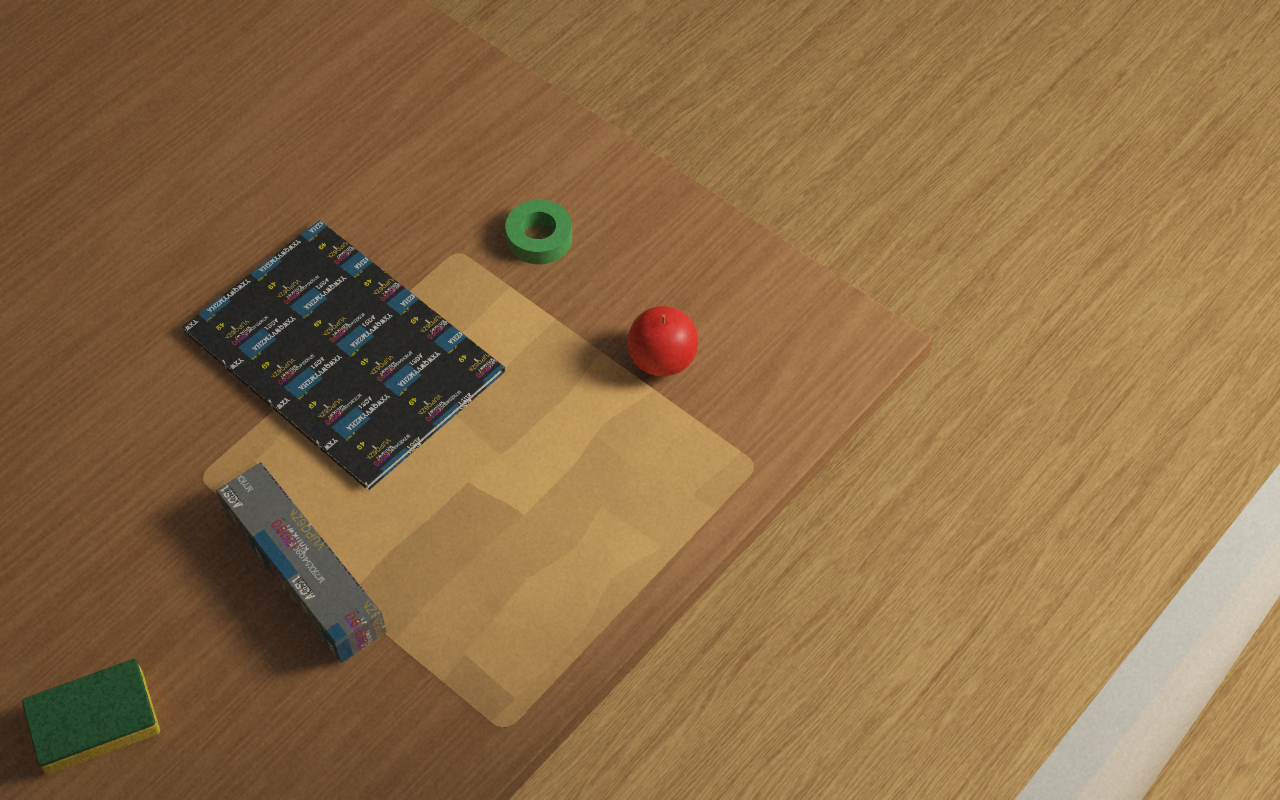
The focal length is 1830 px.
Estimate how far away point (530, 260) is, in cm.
167.0
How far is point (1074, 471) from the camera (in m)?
2.539
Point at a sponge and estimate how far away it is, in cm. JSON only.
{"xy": [90, 716], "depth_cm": 140.6}
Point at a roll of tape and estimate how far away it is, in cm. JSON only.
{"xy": [539, 216], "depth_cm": 168.9}
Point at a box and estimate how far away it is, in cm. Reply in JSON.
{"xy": [302, 562], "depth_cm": 146.3}
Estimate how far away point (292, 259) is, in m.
1.662
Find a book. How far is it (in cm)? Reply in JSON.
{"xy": [344, 353], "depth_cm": 160.7}
